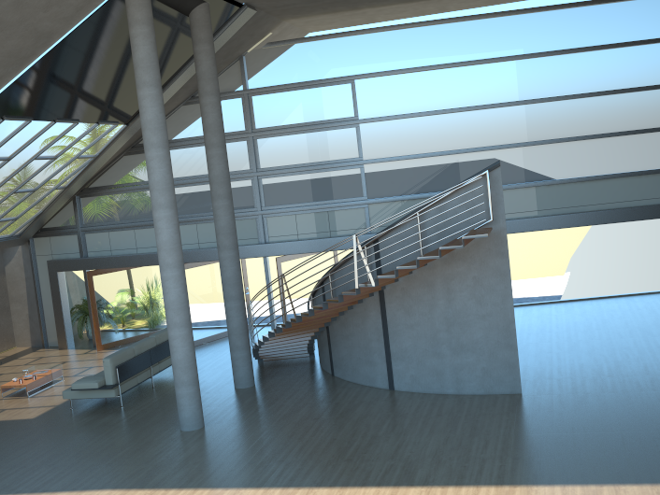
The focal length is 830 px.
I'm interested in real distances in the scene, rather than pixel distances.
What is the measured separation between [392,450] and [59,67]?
26.4 feet

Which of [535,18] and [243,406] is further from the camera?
[535,18]

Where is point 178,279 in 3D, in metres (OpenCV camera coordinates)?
(-2.32, 0.49, 12.73)

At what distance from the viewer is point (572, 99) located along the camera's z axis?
57.9 ft

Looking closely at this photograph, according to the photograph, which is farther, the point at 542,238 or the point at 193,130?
the point at 542,238

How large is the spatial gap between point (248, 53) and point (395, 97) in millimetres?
3487

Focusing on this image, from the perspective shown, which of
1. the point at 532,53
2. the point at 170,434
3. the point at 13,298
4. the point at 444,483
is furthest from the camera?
the point at 13,298

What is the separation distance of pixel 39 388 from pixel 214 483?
787 cm

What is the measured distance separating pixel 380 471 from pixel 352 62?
10344 millimetres

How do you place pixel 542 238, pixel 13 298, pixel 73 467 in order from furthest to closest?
1. pixel 542 238
2. pixel 13 298
3. pixel 73 467

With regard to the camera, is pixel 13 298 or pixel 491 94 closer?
pixel 491 94

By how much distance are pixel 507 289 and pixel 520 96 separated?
6484mm

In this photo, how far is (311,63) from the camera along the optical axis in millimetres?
18253

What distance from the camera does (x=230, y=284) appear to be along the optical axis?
14981 mm

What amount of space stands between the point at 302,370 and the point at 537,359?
174 inches

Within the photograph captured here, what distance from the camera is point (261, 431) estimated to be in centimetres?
1251

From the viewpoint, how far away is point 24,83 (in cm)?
1324

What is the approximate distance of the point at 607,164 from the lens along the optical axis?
17765 mm

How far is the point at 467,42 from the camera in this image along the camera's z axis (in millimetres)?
17749

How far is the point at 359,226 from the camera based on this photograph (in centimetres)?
1845

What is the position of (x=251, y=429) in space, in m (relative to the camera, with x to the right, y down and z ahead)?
(-1.20, 2.76, 12.66)

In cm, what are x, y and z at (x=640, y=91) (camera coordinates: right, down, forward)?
(659, -332, 1744)

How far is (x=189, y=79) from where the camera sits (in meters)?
17.9
